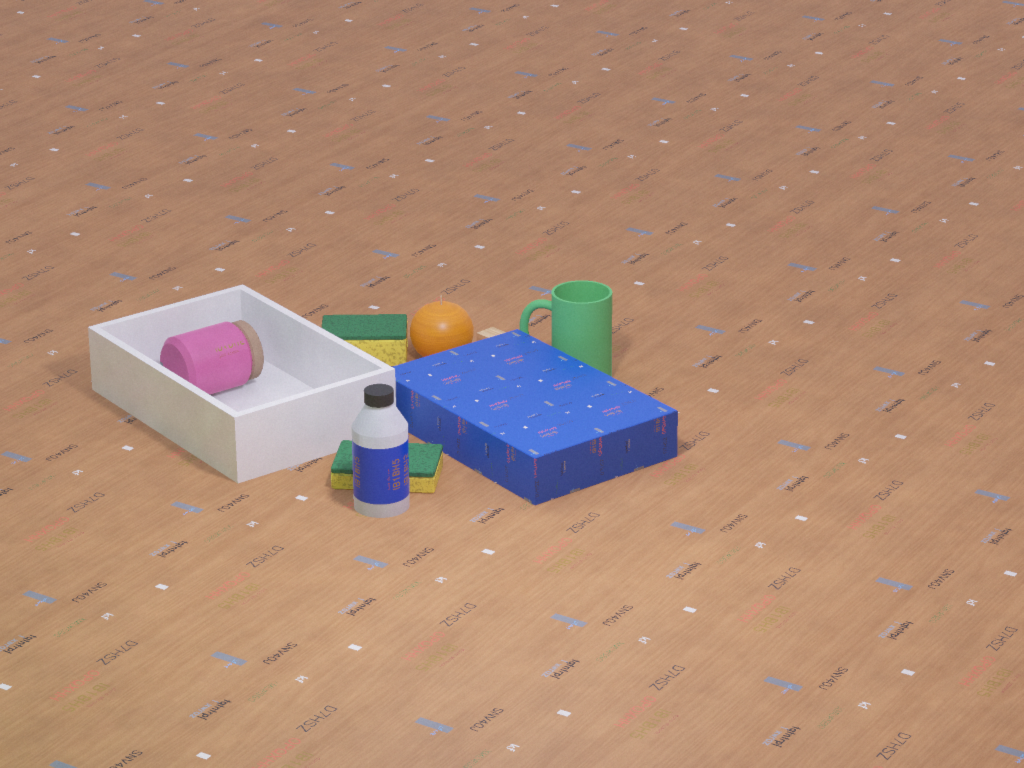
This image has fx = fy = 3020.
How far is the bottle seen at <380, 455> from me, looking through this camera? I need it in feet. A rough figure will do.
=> The camera is 10 feet from the bottle seen at <380, 455>.
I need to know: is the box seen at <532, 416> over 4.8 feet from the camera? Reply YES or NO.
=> YES
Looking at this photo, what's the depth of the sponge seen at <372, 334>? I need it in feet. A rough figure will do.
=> Depth: 11 feet.
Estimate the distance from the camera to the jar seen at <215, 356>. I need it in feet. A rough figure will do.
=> Approximately 11 feet.
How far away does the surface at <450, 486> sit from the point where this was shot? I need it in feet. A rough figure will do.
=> 10 feet from the camera.
